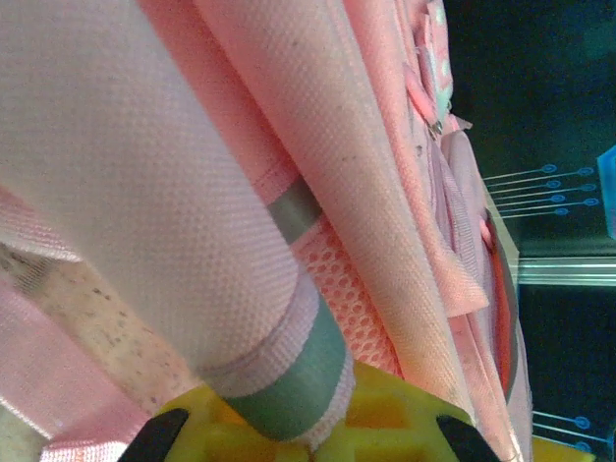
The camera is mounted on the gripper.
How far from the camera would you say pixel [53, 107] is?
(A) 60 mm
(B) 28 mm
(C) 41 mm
(C)
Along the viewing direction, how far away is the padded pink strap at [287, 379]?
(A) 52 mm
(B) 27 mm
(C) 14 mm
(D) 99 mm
(A)
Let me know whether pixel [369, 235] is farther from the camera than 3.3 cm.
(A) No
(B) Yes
(B)
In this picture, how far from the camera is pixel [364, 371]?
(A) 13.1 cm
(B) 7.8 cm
(B)
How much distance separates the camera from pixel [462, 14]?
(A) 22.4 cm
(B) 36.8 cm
(B)
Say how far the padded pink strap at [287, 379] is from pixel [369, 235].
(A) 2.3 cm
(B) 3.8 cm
(B)
